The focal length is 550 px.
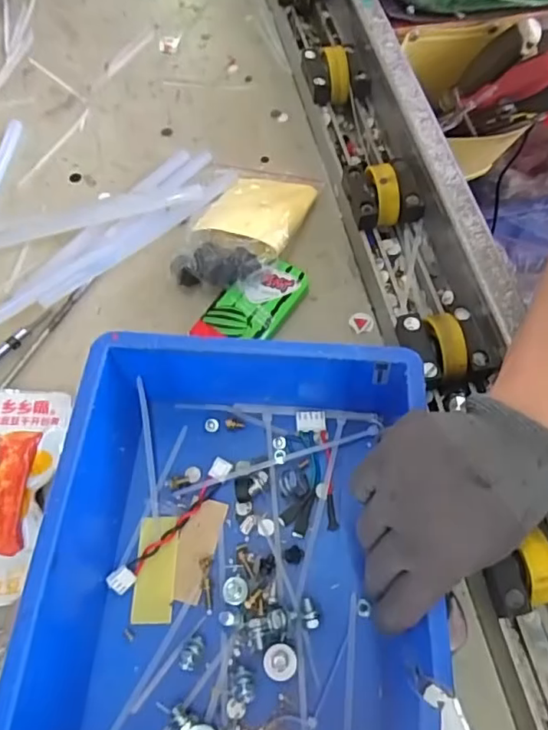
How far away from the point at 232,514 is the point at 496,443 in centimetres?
18.4

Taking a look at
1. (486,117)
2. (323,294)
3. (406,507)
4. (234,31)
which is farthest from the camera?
(234,31)

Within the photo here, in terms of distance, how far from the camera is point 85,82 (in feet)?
1.934

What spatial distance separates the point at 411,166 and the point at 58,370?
316mm

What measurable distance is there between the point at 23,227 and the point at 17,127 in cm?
13.9

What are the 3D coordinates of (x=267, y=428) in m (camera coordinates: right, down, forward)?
(-0.002, 0.045, 0.395)

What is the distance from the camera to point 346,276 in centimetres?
46.1

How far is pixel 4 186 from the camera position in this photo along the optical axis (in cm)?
52.1

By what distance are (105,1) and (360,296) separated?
0.494m

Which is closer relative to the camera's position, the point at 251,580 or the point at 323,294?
the point at 251,580

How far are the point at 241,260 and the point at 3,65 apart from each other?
1.310ft

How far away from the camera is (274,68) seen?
0.578 meters

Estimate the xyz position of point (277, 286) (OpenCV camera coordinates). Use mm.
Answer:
(7, -63, 445)

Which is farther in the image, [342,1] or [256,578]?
[342,1]

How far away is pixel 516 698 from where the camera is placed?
1.042 feet

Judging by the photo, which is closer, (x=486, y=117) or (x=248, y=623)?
(x=248, y=623)

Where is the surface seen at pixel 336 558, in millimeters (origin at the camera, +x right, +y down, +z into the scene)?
(43, 125, 354)

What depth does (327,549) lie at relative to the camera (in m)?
0.358

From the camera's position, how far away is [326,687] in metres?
0.321

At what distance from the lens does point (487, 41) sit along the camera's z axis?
51.8 centimetres

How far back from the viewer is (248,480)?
1.212ft

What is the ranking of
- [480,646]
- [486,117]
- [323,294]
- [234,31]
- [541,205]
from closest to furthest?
[480,646], [323,294], [486,117], [234,31], [541,205]

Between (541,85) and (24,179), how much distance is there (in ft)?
1.582
